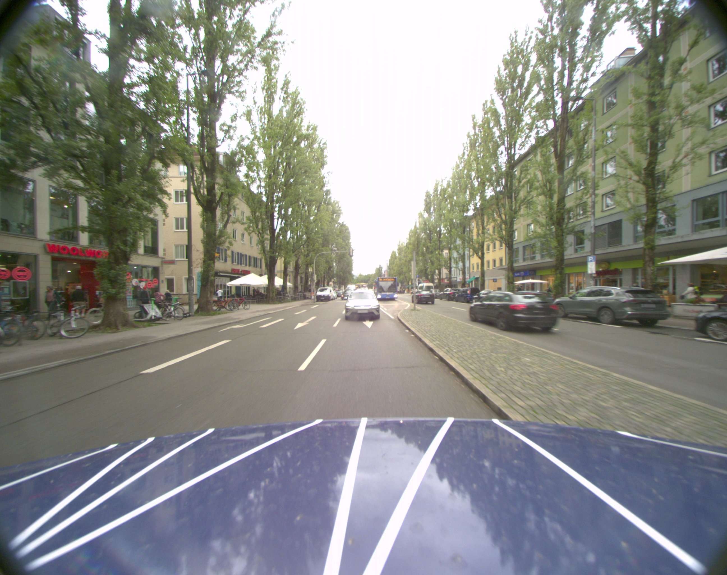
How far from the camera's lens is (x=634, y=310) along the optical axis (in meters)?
10.1

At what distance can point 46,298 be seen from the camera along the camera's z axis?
1342 cm

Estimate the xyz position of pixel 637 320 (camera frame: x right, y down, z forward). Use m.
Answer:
(10.66, 1.19, 9.98)

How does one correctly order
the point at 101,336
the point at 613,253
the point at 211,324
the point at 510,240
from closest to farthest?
the point at 101,336 → the point at 211,324 → the point at 613,253 → the point at 510,240

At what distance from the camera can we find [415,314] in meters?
14.9

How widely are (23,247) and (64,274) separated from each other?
7.16 m

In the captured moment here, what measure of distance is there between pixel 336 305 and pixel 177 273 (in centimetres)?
1804

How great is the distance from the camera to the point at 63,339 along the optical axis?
8.43m

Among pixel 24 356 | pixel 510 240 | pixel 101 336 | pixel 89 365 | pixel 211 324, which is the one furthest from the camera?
pixel 510 240

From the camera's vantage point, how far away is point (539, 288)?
104 ft

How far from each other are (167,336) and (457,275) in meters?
60.1

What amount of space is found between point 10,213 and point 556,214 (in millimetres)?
34044

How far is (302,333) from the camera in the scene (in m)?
9.80

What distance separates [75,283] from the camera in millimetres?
19040

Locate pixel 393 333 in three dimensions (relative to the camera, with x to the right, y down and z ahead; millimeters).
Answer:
(1058, 1593, 9417)

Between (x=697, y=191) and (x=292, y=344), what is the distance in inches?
1034

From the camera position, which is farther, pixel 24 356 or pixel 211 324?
pixel 211 324

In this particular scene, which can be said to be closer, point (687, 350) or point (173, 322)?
point (687, 350)

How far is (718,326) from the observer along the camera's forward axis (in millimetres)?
7436

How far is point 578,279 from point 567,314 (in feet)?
94.2

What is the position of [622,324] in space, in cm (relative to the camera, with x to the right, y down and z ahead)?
(1194, 157, 1182)

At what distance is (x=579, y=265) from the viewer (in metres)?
25.6

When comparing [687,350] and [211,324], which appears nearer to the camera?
[687,350]
